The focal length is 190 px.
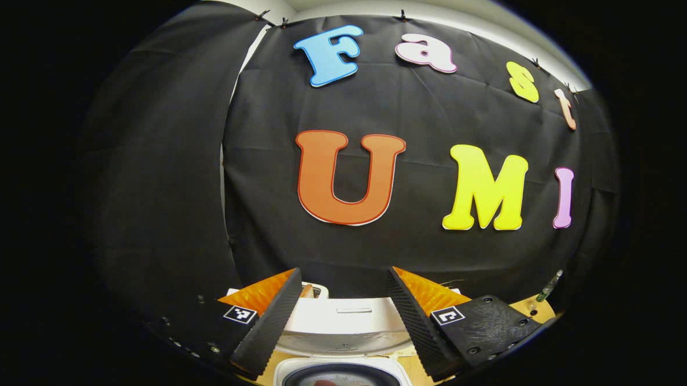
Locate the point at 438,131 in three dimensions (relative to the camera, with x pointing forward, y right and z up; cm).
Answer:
(46.6, 27.7, 20.7)

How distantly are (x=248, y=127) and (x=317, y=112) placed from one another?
228 millimetres

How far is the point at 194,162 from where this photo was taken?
39.1cm

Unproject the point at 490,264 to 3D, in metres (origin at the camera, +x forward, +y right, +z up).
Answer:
(0.442, 0.506, -0.289)

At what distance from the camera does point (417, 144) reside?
0.483 metres

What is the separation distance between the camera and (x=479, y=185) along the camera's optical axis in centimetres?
45.4

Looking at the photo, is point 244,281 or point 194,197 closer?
point 194,197

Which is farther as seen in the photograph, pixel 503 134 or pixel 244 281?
pixel 244 281

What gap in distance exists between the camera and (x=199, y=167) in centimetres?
41.1

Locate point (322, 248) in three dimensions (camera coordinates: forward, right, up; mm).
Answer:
(530, -63, -188)

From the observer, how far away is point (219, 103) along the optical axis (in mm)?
419

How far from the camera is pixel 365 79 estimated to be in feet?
1.564

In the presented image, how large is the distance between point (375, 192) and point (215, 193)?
48.6cm

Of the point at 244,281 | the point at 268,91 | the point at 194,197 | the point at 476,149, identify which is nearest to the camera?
the point at 194,197

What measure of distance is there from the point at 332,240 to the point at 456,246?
0.387m

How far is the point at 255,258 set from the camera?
56.7 cm

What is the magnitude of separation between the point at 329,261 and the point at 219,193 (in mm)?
419

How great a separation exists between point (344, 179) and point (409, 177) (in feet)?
0.611

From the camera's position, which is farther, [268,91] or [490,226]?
[268,91]

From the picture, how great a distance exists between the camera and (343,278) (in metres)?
0.523

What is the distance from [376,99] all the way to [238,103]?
0.457 meters

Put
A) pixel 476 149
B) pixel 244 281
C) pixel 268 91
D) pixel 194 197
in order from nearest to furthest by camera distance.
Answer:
pixel 194 197, pixel 476 149, pixel 268 91, pixel 244 281

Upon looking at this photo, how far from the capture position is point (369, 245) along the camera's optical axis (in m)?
0.515
